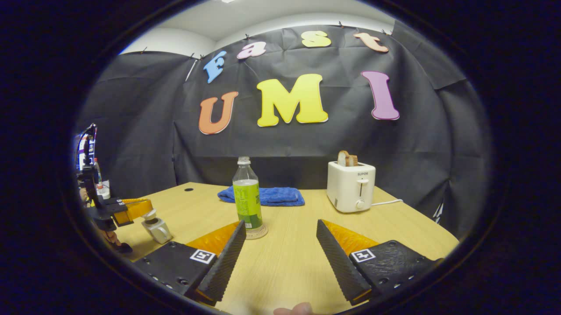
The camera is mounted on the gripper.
<question>What's the range from the camera to the spot at pixel <322, 152>, in inches?</question>
<answer>I'd estimate 25.1 inches.</answer>
<question>In terms of depth, which comes first from the camera: the spot at pixel <175, 171> or the spot at pixel <307, 172>?</question>
<answer>The spot at pixel <307, 172> sits closer.</answer>
<question>need distance the spot at pixel <372, 220> to the spot at pixel <198, 227>
Use inches.</question>
<answer>Somewhere around 21.2 inches.</answer>
<question>Checking: how far is the spot at pixel <372, 220> from my camera right now, in inches?</question>
<answer>Close to 13.2 inches.</answer>
<question>I want to know how far the spot at pixel <198, 227> is from the camera. Use inches.</question>
<answer>12.9 inches, roughly.</answer>
<question>Camera-wise, the spot at pixel <205, 68> or the spot at pixel <199, 250>, which is closer?</question>
<answer>It looks like the spot at pixel <199, 250> is nearer.</answer>
